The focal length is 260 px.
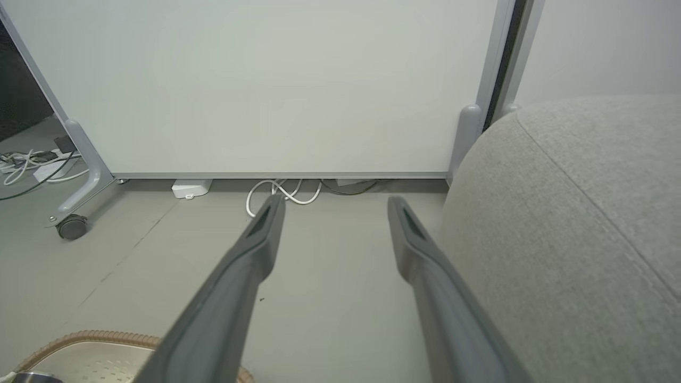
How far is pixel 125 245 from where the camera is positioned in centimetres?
60.6

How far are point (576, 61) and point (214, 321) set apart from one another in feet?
2.151

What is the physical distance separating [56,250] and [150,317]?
1.291 ft

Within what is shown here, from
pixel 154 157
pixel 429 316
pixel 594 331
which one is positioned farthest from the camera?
pixel 154 157

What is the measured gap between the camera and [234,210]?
68.1 cm

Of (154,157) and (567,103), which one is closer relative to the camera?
(567,103)

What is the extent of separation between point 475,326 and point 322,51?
52.0 cm

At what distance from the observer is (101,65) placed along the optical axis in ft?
1.766

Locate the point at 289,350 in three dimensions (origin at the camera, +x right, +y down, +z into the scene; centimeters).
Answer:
(-7.5, 25.0, 40.3)

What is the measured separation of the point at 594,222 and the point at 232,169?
0.686 meters

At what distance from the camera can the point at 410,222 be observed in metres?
0.090

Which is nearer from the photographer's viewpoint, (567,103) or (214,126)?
(567,103)

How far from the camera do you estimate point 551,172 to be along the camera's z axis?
17.8 cm

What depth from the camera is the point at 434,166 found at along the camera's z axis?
24.19 inches

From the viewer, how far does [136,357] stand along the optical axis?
28.8 centimetres

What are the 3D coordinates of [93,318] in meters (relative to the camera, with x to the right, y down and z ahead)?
(-0.452, 0.238, 0.460)

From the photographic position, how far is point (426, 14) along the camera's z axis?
43.3 centimetres
